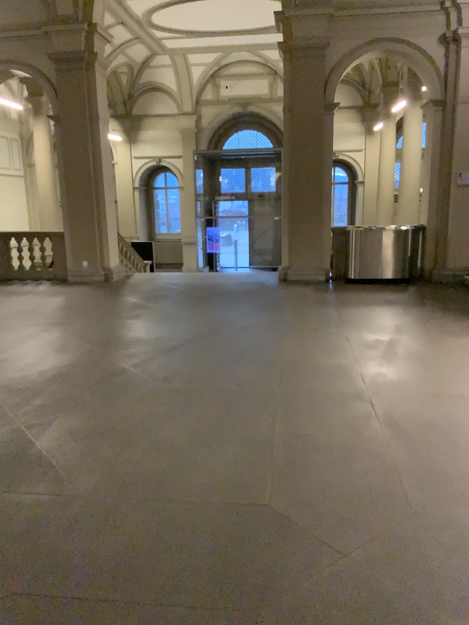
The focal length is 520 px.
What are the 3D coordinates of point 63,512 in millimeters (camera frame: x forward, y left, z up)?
(2666, 869, -1059)

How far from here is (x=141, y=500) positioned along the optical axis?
277 cm

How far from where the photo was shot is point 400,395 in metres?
4.16

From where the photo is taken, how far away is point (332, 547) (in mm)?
2369

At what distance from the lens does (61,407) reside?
402cm

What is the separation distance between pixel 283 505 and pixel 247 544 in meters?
0.37

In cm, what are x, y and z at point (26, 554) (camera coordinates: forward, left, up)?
(236, 93, -112)

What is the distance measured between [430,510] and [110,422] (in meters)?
2.20

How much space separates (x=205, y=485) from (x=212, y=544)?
1.67 feet

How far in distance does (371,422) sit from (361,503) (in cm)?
104

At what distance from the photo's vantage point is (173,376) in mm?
4727

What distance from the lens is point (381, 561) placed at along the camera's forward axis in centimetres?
227

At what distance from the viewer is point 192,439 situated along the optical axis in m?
3.48

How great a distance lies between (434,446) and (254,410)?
4.26 ft

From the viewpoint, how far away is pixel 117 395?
4258mm

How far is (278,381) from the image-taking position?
456 cm

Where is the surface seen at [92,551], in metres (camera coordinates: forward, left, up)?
(2.37, 0.64, -1.12)
